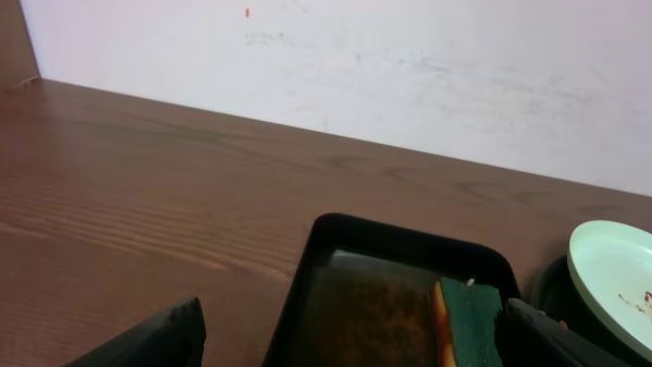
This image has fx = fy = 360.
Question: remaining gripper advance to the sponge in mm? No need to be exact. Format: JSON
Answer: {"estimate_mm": 121}

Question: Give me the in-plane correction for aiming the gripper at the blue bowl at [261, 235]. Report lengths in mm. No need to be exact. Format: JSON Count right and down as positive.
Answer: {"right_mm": null, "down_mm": null}

